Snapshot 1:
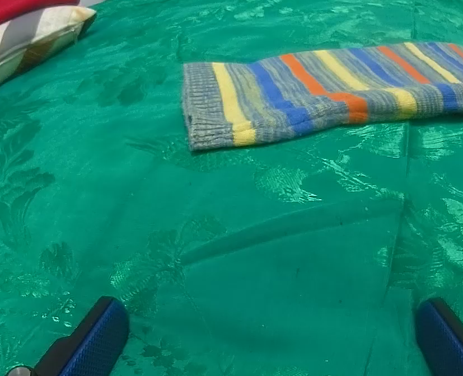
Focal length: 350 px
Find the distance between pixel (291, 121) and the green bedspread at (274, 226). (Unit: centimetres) 6.9 centimeters.
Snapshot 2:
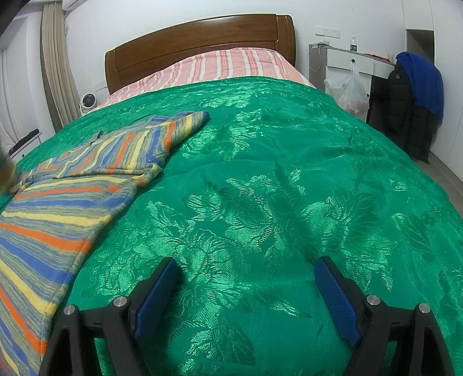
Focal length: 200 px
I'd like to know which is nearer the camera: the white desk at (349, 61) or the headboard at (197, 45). The white desk.
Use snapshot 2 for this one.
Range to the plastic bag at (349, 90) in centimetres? 126.1 centimeters.
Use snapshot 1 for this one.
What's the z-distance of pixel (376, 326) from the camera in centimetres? 9.4 centimeters.
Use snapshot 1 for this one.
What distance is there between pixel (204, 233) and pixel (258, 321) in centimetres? 4.3 centimeters.
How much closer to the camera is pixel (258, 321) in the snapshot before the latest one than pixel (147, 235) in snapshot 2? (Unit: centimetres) 4.0 centimeters.
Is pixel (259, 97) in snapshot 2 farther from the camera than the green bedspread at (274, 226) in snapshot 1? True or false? True.
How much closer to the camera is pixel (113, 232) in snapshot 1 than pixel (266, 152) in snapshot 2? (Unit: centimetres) 7.3 centimeters.
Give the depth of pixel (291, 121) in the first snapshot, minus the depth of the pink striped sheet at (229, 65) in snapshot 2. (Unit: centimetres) -107.5 centimeters.
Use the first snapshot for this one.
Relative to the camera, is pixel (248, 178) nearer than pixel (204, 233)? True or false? False.
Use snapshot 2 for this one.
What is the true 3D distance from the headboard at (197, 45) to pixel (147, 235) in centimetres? 191.1 centimeters.
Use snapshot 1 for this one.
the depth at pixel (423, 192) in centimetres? 13.3 centimeters.
